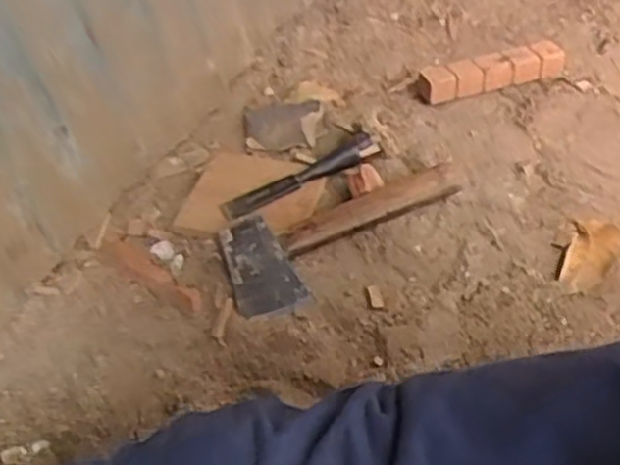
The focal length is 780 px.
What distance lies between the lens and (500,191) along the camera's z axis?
33.79 inches

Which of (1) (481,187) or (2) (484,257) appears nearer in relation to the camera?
(2) (484,257)

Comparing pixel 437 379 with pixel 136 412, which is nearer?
pixel 437 379

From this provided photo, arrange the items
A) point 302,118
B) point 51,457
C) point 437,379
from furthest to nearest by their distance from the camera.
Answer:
point 302,118
point 51,457
point 437,379

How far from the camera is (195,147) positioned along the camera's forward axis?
3.067ft

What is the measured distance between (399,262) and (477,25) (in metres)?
0.457

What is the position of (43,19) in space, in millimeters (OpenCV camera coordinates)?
(-267, -214, 786)

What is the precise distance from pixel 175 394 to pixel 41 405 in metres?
0.115

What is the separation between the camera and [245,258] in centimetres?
76.5

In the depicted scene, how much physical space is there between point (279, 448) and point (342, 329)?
384 millimetres

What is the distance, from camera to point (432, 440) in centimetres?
33.4

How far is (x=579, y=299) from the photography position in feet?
2.351

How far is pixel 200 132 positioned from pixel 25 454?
47.3cm

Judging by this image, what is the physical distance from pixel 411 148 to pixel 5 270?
0.476 meters

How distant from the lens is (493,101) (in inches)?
38.22

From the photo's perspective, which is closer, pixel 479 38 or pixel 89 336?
pixel 89 336

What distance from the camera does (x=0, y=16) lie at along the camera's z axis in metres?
0.733

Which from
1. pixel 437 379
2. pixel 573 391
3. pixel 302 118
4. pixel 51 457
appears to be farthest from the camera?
pixel 302 118

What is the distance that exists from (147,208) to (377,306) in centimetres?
28.7

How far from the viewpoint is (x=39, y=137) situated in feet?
2.502

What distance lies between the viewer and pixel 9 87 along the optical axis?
28.48 inches

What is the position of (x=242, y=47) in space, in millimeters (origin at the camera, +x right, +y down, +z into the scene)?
(-92, -253, 1067)

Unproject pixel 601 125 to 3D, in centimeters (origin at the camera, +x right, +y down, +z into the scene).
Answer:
(34.6, -12.7, 91.9)
